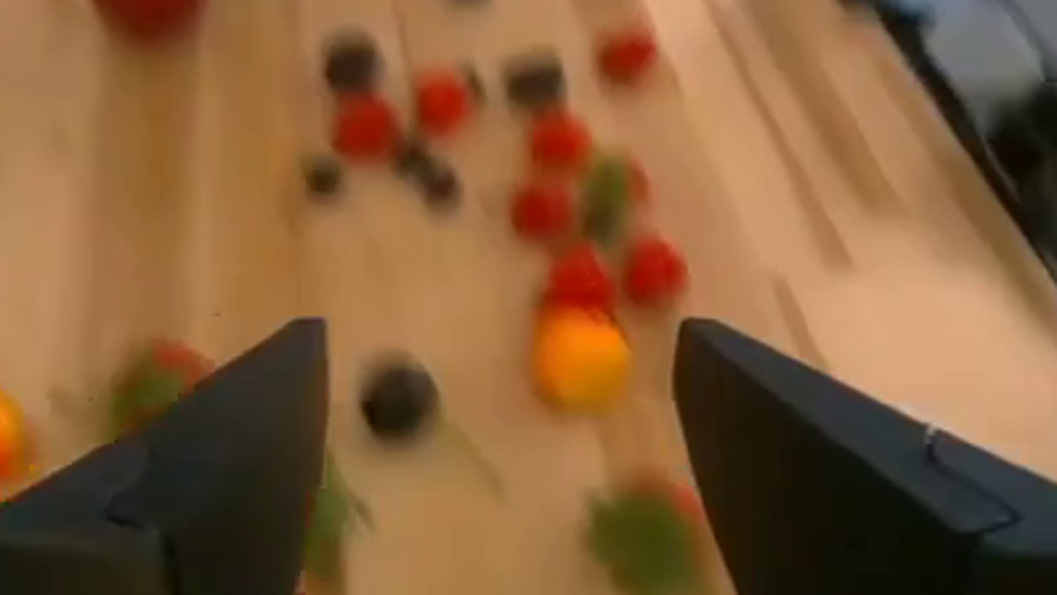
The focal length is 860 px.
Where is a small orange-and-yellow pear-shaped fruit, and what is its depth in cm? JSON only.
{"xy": [582, 357], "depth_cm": 27.5}
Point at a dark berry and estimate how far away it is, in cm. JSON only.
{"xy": [399, 389], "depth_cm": 25.9}
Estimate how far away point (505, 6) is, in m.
0.42
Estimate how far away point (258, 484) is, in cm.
7.5
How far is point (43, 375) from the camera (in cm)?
26.3
